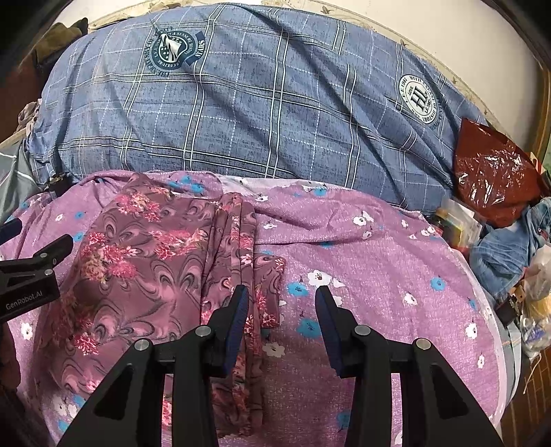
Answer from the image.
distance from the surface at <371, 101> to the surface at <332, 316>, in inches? Roughly 15.3 in.
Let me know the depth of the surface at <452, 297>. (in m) I'd estimate 0.214 m.
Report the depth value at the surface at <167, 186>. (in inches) 12.7 in from the camera.
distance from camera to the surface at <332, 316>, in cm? Close to 8.8 cm.
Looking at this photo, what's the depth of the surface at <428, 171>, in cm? Estimated at 38.9 cm.
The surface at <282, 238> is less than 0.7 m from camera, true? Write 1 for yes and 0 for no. 1
